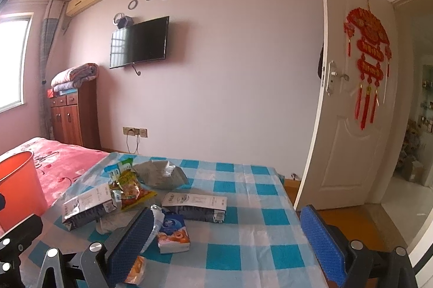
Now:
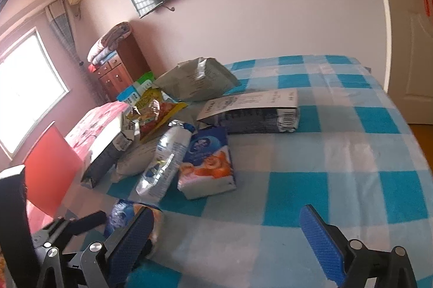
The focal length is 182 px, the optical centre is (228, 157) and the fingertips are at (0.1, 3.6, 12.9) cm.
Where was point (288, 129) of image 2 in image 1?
[218, 221]
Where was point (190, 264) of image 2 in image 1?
out of view
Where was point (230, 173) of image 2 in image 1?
[189, 241]
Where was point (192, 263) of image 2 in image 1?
[168, 287]
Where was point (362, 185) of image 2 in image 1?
[259, 252]
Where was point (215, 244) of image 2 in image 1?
[181, 277]
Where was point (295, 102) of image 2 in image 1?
[225, 206]
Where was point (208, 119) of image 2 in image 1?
[170, 207]
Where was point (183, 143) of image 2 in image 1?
[161, 221]
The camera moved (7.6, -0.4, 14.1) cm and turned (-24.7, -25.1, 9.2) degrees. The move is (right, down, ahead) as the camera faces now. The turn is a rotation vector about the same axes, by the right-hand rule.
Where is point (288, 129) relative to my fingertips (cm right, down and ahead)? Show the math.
Match in image 1: (218, 221)
Lens distortion: too large to triangulate
Depth by eye ≈ 19.7 cm
Right of the camera ≈ 6.8 cm
Down from the camera ≈ -3.2 cm
Offset = (right, down, depth) - fingertips = (6.8, -3.2, 19.7) - (0.1, 3.6, 12.9) = (6.7, -6.8, 6.8) cm
Would closing now pinch that exact spot? no
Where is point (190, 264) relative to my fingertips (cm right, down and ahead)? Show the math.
Match in image 1: out of view, so can't triangulate
Depth by eye ≈ 13.4 cm
Right of the camera ≈ -3.3 cm
Down from the camera ≈ 9.2 cm
Offset = (right, down, depth) - fingertips = (-3.3, 9.2, 13.4) - (0.1, 3.6, 12.9) = (-3.4, 5.6, 0.5) cm
Would closing now pinch that exact spot? no
